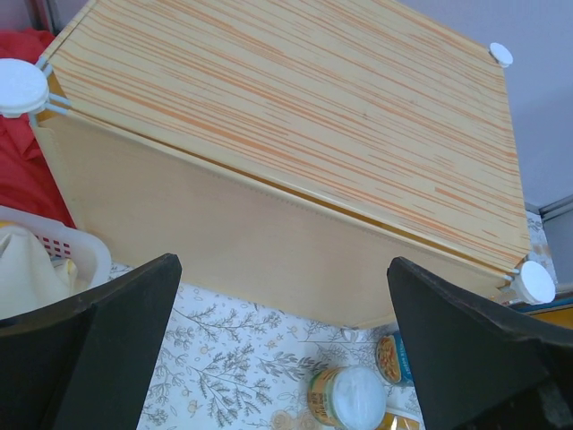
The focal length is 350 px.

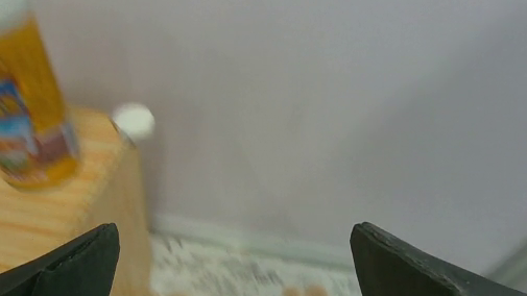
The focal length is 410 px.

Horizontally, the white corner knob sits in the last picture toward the left.
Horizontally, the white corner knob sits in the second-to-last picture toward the right.
